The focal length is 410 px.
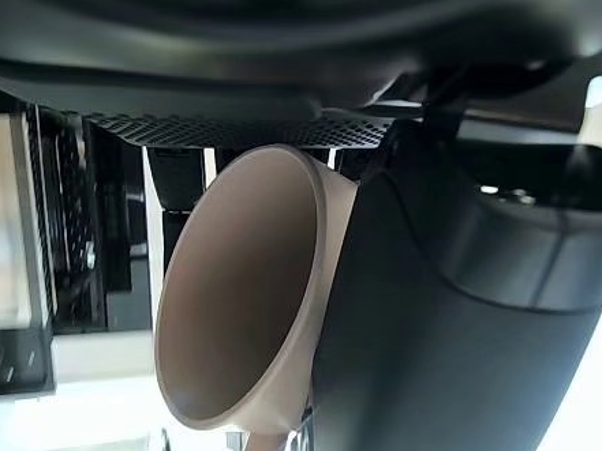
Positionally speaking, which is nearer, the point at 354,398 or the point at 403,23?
the point at 403,23

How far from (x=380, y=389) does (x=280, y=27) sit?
0.190 feet

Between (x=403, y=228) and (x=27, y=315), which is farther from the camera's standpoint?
(x=27, y=315)

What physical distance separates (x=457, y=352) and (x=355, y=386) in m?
0.02

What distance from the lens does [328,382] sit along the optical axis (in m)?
0.08

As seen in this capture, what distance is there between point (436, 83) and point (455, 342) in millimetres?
38

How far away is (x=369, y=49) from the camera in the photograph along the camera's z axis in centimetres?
5.3

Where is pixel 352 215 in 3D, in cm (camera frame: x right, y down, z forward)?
(0.9, -0.2, 7.4)

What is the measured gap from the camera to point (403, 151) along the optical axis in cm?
6.5

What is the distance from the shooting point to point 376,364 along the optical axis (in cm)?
7.1

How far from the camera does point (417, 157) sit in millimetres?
62

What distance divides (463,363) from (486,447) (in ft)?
0.07

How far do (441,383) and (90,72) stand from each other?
0.234ft

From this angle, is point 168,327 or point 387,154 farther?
point 168,327

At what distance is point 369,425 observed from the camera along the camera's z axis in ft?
0.24

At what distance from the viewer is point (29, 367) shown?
644 millimetres

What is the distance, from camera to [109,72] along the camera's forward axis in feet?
0.19

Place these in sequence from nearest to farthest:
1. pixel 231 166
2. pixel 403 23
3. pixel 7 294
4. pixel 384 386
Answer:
1. pixel 403 23
2. pixel 384 386
3. pixel 231 166
4. pixel 7 294

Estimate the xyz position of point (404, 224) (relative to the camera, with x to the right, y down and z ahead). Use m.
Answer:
(0.015, 0.000, 0.063)

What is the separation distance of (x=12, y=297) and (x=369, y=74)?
0.73 m

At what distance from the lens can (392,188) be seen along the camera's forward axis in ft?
0.21

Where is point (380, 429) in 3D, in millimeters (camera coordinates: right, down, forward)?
(14, 35, 73)

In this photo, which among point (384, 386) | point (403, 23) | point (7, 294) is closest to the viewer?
point (403, 23)
